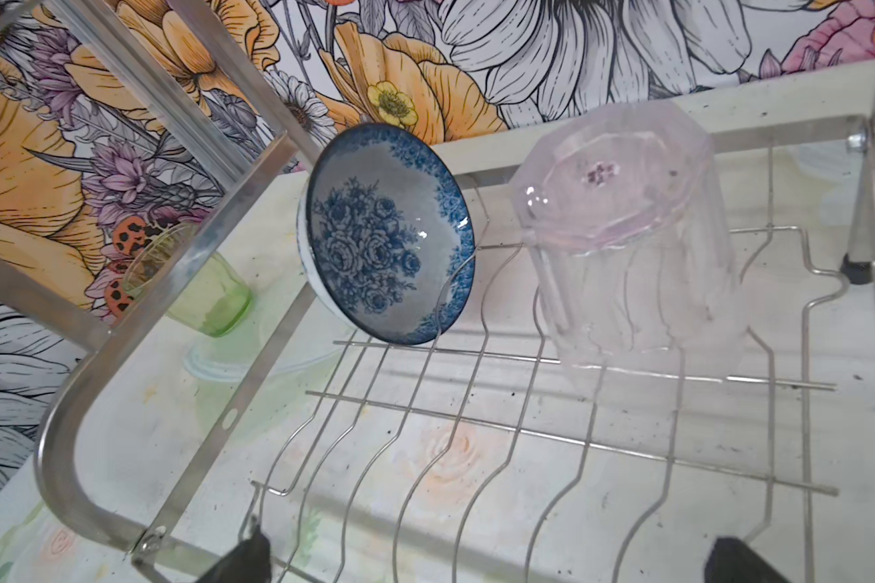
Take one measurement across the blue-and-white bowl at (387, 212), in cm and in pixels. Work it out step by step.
Real size ≈ 12.3 cm
Edges: (382, 124), (395, 343)
Size in pixels = √((395 − 382)² + (343 − 124)²) = 219 px
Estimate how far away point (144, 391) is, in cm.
48.3
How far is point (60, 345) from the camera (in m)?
0.579
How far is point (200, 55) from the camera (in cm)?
59.9
